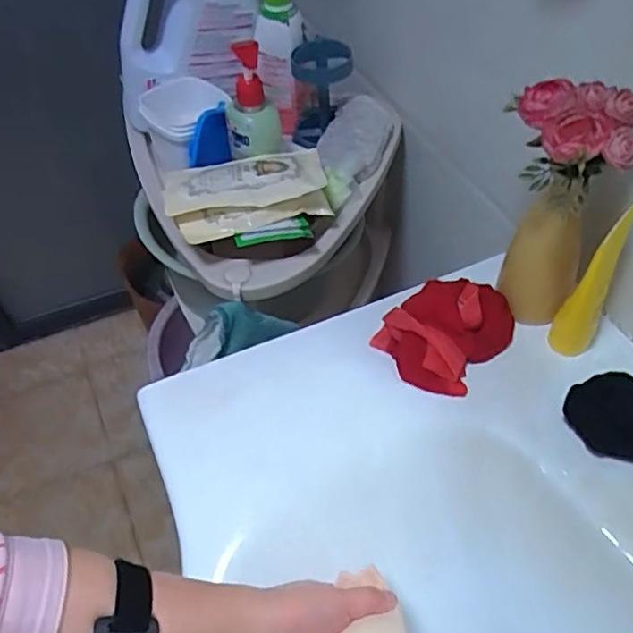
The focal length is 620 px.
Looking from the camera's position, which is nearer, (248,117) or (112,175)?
(248,117)

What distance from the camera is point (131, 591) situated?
35.0 cm

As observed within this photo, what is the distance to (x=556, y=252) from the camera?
559 millimetres

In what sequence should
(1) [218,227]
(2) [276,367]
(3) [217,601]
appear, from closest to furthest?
(3) [217,601] < (2) [276,367] < (1) [218,227]

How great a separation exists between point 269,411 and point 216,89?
19.15 inches

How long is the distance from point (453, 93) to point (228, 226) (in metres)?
0.38

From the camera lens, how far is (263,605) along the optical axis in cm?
39.1

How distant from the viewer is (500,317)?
1.959 ft

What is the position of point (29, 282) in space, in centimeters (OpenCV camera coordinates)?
(-80.3, -9.3, 176.0)

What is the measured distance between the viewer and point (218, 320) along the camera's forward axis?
63.6cm

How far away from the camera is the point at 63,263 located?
1705 millimetres

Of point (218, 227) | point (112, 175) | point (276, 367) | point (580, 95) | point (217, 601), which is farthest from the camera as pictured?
point (112, 175)

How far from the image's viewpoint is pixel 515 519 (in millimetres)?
519

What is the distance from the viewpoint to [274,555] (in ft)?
1.68

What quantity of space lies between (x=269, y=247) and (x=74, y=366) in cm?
124.5

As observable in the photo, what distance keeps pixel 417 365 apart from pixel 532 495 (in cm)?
15.0

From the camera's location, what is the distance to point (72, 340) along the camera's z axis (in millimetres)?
1777

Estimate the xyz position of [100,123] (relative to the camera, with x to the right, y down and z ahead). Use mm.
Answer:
(-459, -409, 1349)

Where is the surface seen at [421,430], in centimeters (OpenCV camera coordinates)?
(9.3, 10.1, 54.8)

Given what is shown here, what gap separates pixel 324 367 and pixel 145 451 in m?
1.04

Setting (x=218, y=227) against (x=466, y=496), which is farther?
(x=218, y=227)

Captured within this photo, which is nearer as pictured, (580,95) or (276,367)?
(580,95)

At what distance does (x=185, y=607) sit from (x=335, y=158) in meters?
0.56
